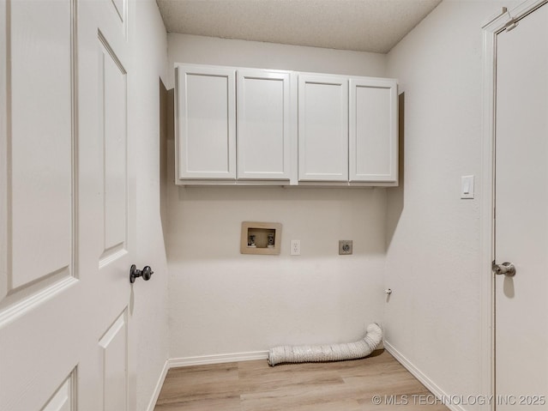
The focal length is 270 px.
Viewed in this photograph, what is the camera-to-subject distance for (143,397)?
1435mm

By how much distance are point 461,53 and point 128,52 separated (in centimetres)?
170

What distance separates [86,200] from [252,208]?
4.91ft

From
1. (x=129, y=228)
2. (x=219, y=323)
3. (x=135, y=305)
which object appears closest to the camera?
(x=129, y=228)

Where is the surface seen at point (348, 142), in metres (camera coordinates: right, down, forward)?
(0.53, -0.44, 1.92)

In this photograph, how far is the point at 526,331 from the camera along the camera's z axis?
1216 millimetres

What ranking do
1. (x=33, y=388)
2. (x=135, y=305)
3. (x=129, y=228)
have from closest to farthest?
(x=33, y=388), (x=129, y=228), (x=135, y=305)

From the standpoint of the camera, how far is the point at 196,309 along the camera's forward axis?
205 cm

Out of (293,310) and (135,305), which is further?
(293,310)

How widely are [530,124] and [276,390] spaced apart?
6.48ft

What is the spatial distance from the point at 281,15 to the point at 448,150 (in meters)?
1.37

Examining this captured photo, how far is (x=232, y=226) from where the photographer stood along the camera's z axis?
6.85 ft

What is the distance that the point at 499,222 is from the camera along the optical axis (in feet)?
4.36

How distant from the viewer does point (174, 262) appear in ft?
6.66

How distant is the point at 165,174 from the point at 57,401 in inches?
61.2

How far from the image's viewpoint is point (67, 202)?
566 millimetres

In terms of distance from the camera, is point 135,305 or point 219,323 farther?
point 219,323

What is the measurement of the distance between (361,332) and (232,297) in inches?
43.6

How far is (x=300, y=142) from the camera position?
187 cm

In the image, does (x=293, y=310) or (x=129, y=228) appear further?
(x=293, y=310)

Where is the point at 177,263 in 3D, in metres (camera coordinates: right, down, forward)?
(-0.72, 0.44, 2.03)

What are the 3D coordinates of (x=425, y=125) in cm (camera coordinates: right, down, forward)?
(101, -53, 182)

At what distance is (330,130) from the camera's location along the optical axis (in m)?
1.90
